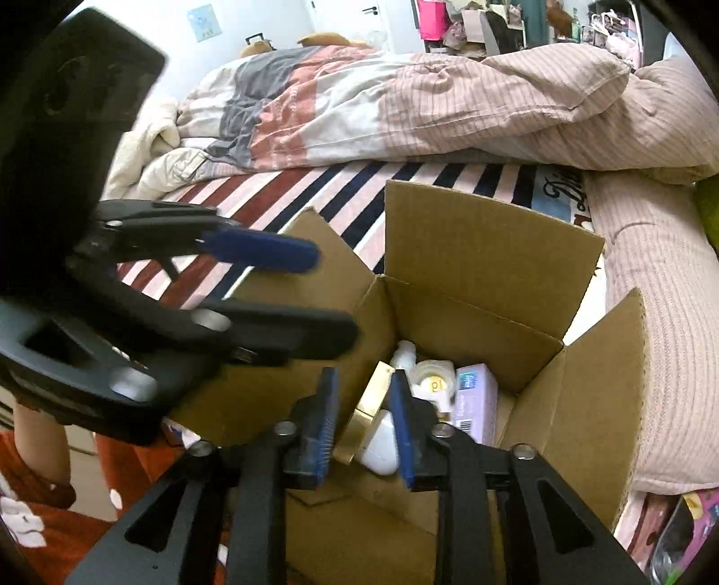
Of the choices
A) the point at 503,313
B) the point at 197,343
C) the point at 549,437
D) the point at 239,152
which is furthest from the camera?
the point at 239,152

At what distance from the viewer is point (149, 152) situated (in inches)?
21.55

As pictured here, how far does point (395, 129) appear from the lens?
1.269ft

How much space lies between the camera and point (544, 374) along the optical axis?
0.155 m

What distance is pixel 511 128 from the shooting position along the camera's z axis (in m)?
0.280

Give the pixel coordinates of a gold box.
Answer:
(366, 413)

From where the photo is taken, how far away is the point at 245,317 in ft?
0.240

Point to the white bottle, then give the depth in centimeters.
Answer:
(380, 439), 20.0 centimeters

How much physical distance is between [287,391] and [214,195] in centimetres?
55.9

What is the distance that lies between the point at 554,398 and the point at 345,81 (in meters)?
0.595

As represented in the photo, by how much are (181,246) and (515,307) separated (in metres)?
0.183

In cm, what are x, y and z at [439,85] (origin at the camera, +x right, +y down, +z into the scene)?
(13.0, -35.8, 32.6)

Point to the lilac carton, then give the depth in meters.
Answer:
(476, 405), 0.184 meters

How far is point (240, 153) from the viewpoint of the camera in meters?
0.534

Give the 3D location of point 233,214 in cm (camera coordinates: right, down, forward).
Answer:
(-23.5, -17.4, 46.4)

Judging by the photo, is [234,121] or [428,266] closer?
[428,266]

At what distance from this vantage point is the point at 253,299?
0.135 meters

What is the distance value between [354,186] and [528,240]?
1.219 feet

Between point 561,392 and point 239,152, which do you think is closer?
point 561,392

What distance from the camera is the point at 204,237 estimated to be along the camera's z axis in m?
0.113
